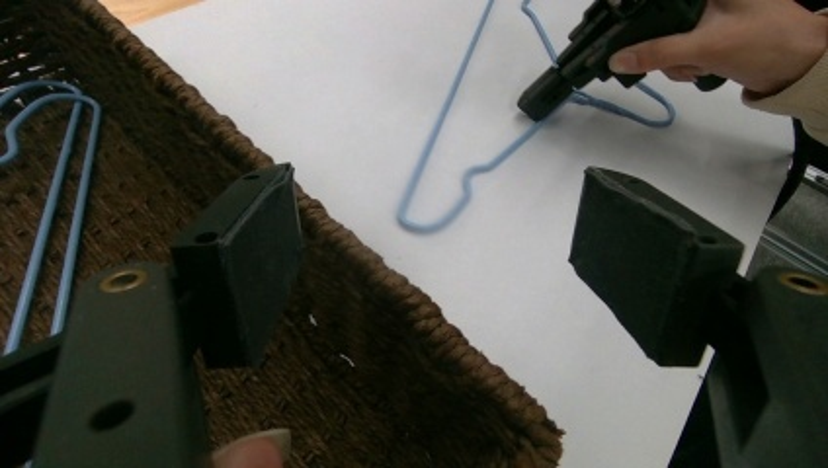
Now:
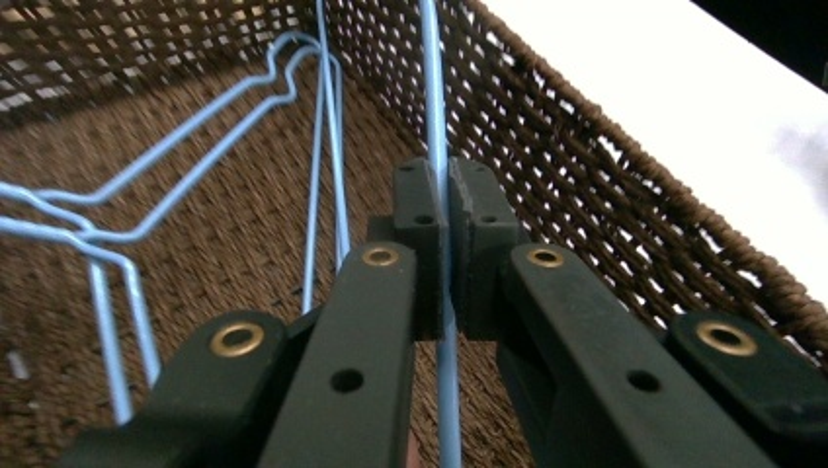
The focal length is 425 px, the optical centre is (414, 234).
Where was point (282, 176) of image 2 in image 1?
[6, 249]
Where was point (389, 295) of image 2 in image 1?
on the gripper
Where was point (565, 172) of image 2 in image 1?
hidden
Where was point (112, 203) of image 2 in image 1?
out of view
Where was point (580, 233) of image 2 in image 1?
hidden
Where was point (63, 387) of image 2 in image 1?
out of view
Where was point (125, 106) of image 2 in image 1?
out of view
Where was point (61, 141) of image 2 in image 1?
out of view
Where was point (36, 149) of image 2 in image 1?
out of view
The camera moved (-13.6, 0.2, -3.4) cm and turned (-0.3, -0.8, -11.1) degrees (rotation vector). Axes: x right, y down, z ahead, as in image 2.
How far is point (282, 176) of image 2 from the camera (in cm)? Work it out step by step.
Match in image 1: (6, 249)
Lens distortion: small
Corrected for the turn = (6, 249) rotated by (0.3, 0.8, 11.1) degrees = (22, 169)
Parallax in x = 22 − 282 = -260 px
Pixels from centre = 22 − 414 = -392 px
Depth = (focal length × move right − pixels from centre × move ahead) ÷ parallax = (425 × (-13.6) − (-392) × (-3.4)) ÷ (-260) = (-5780 − 1332.8) ÷ (-260) = -7112.8 ÷ (-260) = 27.4 cm
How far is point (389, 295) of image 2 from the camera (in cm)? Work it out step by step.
Match in image 1: it moves with the camera, so can't triangulate
Estimated depth ≈ 7.0 cm
